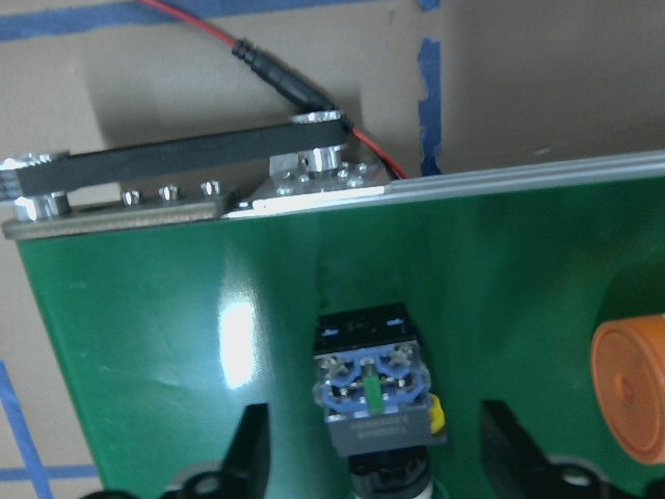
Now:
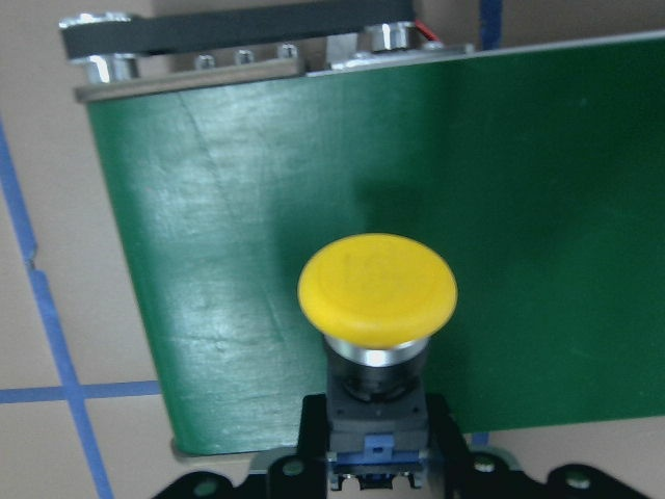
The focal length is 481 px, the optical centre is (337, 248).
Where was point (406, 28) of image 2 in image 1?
[335, 152]
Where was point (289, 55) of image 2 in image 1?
[211, 192]
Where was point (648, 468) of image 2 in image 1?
out of view
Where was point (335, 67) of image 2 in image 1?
[256, 205]
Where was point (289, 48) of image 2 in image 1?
[212, 185]
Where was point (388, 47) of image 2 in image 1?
[320, 170]
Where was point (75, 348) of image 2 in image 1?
[36, 432]
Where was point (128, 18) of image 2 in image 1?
[52, 158]
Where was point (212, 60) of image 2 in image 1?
[137, 198]
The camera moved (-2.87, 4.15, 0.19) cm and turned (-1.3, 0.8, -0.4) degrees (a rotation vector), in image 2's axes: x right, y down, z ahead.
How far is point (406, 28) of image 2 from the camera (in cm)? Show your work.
In image 1: (335, 152)
Lens distortion: small
With the camera's turn undone = (335, 152) rotated by (1.3, -0.8, 0.4) degrees = (329, 141)
Disparity in y = 141 - 28 = 113 px
Pixels from centre = 141 - 248 = -107 px
Depth = (focal length * move down - pixels from centre * move ahead) / disparity = (481 * 4.15 - (-107) * 0.19) / 113 = (1996.15 - (-20.33)) / 113 = 2016.48 / 113 = 17.8 cm
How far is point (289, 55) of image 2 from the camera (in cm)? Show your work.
In image 1: (211, 192)
Lens distortion: small
With the camera's turn undone = (211, 192) rotated by (1.3, -0.8, 0.4) degrees = (204, 180)
Disparity in y = 180 - 55 = 125 px
Pixels from centre = 180 - 248 = -68 px
Depth = (focal length * move down - pixels from centre * move ahead) / disparity = (481 * 4.15 - (-68) * 0.19) / 125 = (1996.15 - (-12.92)) / 125 = 2009.07 / 125 = 16.1 cm
